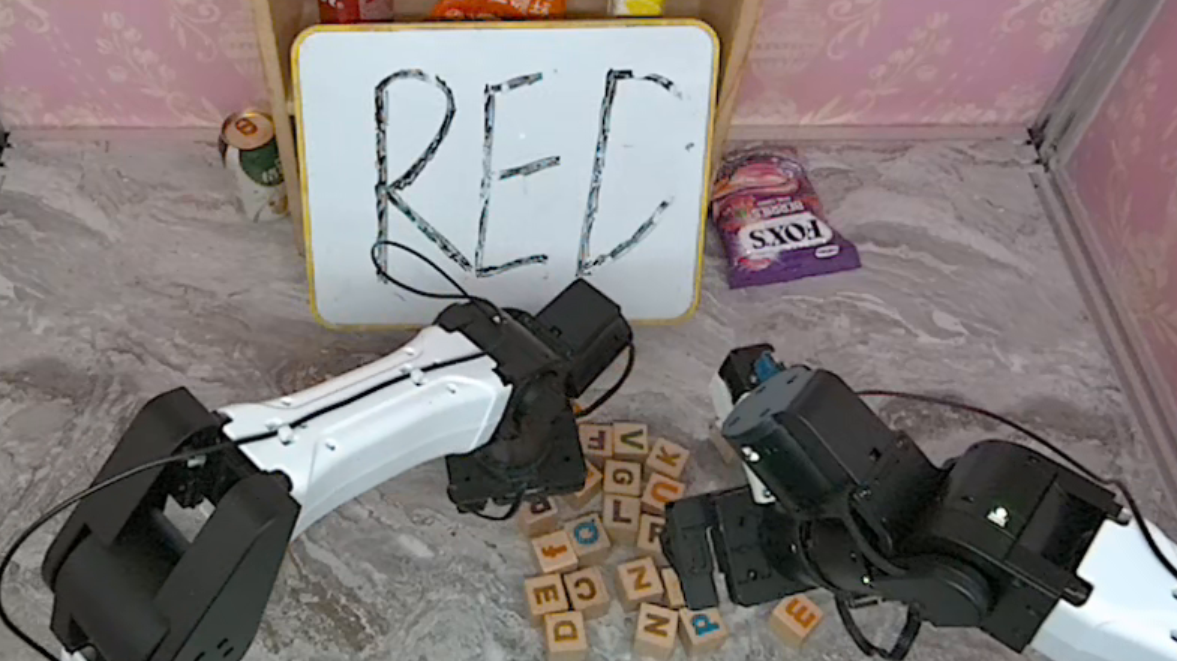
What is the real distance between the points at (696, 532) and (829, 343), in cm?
44.5
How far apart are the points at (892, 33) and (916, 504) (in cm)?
73.6
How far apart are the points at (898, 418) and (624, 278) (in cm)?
28.2
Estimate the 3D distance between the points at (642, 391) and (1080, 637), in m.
0.558
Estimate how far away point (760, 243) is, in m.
1.096
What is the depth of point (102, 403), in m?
1.021
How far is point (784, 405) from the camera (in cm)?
56.6
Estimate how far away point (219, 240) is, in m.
1.141
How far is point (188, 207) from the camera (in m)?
1.170
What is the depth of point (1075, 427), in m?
1.003
